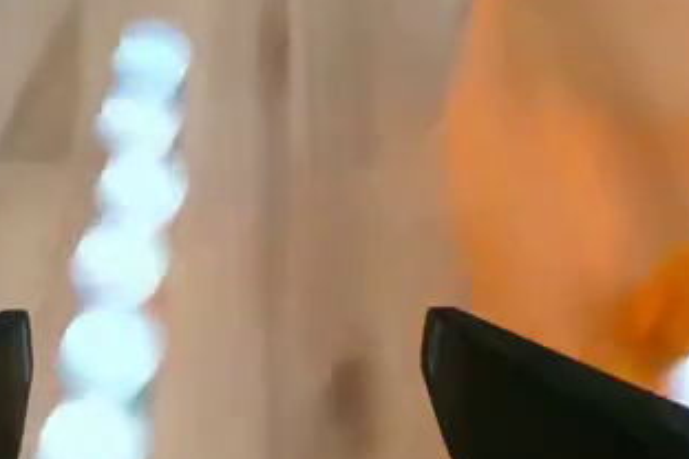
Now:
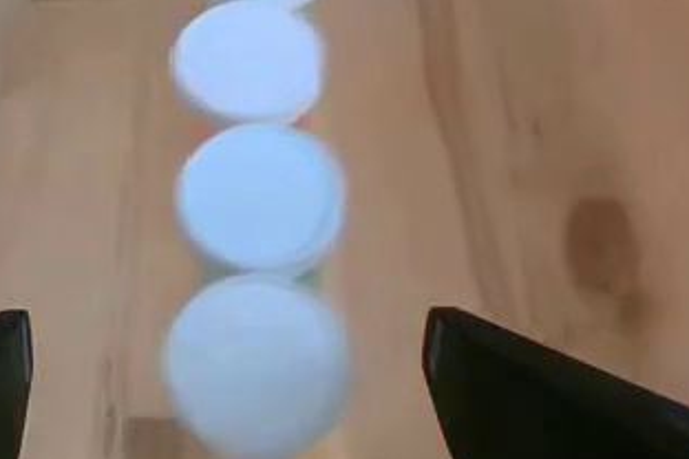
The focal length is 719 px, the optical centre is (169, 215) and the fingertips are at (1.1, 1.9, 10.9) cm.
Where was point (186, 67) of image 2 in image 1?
[84, 253]
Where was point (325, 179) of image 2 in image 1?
[155, 344]
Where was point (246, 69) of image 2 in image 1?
[120, 257]
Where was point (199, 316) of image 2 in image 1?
[65, 419]
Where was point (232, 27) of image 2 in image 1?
[116, 231]
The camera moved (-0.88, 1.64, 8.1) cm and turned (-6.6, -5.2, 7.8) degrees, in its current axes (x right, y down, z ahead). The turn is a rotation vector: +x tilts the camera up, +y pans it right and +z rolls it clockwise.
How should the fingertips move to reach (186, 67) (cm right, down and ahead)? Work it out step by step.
Same point in image 1: (84, 253)
Lens distortion: small
With the camera's turn undone = (84, 253) rotated by (6.6, 5.2, -7.8) degrees = (150, 177)
Parallax in y = 177 - 67 = 110 px
Pixels from centre = 177 - 215 = -38 px
Depth = (focal length * move down - pixels from centre * move ahead) / parallax = (719 * 1.64 - (-38) * 8.1) / 110 = (1179.16 - (-307.8)) / 110 = 1486.96 / 110 = 13.5 cm
Right of the camera = (x - centre x) * depth / focal length = (186 - 169) * 13.5 / 719 = 0.3 cm
Down from the camera = (y - centre y) * depth / focal length = (67 - 215) * 13.5 / 719 = -2.8 cm
Offset = (right, down, depth) - fingertips = (0.3, -2.8, 13.5) - (1.1, 1.9, 10.9) = (-0.8, -4.7, 2.6) cm
Is that point where the fingertips would close? no
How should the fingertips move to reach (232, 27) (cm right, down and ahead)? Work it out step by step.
Same point in image 1: (116, 231)
Lens distortion: small
With the camera's turn undone = (116, 231) rotated by (6.6, 5.2, -7.8) degrees = (178, 151)
Parallax in y = 151 - 27 = 124 px
Pixels from centre = 151 - 215 = -64 px
Depth = (focal length * move down - pixels from centre * move ahead) / parallax = (719 * 1.64 - (-64) * 8.1) / 124 = (1179.16 - (-518.4)) / 124 = 1697.56 / 124 = 13.7 cm
Right of the camera = (x - centre x) * depth / focal length = (232 - 169) * 13.7 / 719 = 1.2 cm
Down from the camera = (y - centre y) * depth / focal length = (27 - 215) * 13.7 / 719 = -3.6 cm
Offset = (right, down, depth) - fingertips = (1.2, -3.6, 13.7) - (1.1, 1.9, 10.9) = (0.1, -5.5, 2.8) cm
Is that point where the fingertips would close? no
